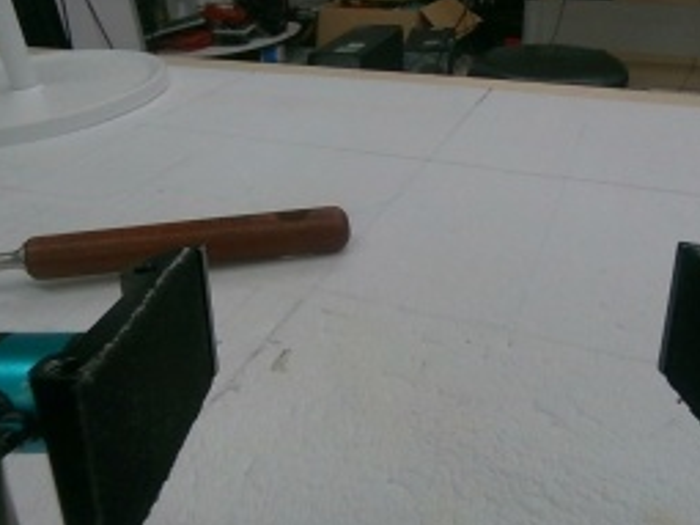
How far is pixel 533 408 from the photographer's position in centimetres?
16.9

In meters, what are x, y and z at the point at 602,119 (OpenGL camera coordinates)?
(0.152, 0.086, -0.350)

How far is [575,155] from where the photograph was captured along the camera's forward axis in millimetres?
310

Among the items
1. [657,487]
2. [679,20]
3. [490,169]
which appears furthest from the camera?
[679,20]

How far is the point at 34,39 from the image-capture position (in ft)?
4.844

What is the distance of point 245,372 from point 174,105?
295 millimetres

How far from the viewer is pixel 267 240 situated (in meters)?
0.240

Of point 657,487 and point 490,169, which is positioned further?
point 490,169

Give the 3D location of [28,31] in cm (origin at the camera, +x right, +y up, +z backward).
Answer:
(-77.6, 55.9, -146.2)

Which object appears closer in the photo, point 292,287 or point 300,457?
point 300,457

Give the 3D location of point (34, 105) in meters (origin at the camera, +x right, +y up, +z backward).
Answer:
(-0.217, 0.108, -0.417)

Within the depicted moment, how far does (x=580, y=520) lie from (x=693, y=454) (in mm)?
38

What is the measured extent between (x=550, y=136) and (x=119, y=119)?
0.927 feet

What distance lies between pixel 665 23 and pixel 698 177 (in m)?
1.708

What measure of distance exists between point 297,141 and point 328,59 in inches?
56.84

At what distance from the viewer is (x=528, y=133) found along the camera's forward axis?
34.1 cm

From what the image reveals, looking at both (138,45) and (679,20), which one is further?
(138,45)

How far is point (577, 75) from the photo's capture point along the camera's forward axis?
1.101 m

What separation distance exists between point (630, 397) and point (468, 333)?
2.08 inches

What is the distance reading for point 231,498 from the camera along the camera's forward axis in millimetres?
152

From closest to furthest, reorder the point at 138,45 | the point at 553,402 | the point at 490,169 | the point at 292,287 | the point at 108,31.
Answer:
1. the point at 553,402
2. the point at 292,287
3. the point at 490,169
4. the point at 108,31
5. the point at 138,45

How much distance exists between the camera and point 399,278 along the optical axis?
0.747 ft

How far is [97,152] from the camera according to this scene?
0.364 metres
